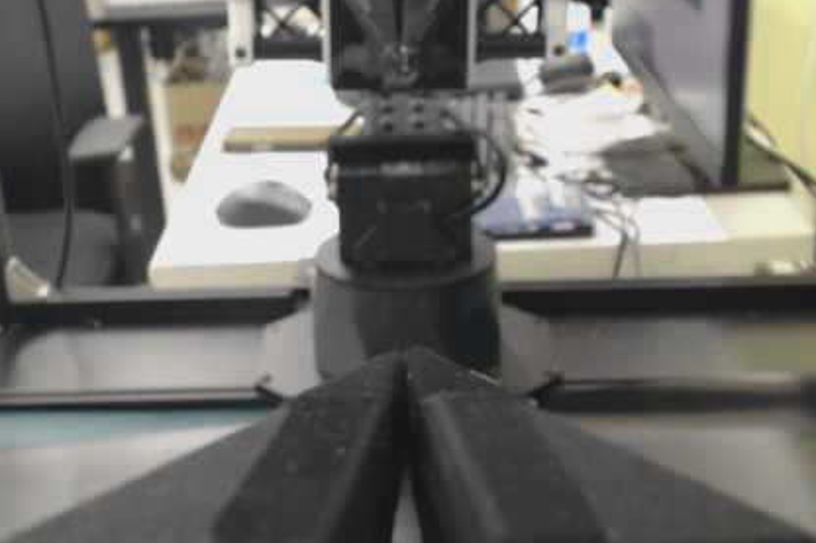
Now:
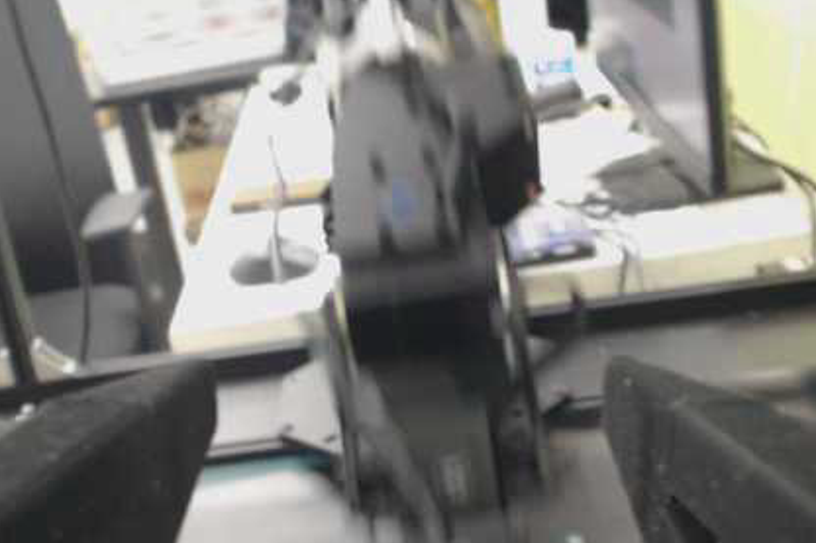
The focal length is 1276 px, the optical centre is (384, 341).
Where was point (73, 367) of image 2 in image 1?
[47, 291]
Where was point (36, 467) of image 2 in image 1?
on the gripper
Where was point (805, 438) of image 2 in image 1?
on the gripper
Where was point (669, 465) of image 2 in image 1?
on the gripper
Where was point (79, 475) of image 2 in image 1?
on the gripper
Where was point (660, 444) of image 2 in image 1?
on the gripper
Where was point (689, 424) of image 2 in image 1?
on the gripper
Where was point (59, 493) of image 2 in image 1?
on the gripper
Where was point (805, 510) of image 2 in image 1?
on the gripper
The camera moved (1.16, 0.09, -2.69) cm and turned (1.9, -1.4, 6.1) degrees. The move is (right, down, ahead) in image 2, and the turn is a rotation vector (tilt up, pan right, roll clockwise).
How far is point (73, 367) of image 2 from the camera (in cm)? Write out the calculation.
Same point in image 1: (47, 291)
Lens distortion: small
Without the rotation = (47, 291) rotated by (-1.9, 1.4, -6.1) degrees = (79, 368)
Parallax in x = 79 - 73 = 6 px, too small to triangulate
Estimated depth ≈ 103.1 cm
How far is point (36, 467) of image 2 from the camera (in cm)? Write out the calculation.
Same point in image 1: it moves with the camera, so can't triangulate
Estimated depth ≈ 11.1 cm
